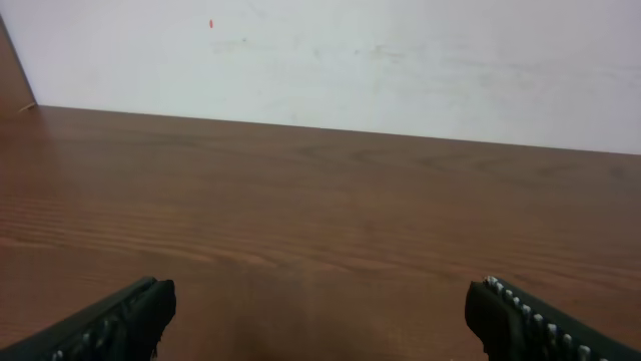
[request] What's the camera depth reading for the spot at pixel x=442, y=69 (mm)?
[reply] roughly 538 mm
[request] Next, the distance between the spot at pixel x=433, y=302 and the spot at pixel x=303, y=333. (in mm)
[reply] roughly 121 mm
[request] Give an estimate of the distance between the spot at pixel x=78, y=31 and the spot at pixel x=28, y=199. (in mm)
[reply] roughly 312 mm
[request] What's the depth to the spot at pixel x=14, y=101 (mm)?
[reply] roughly 565 mm
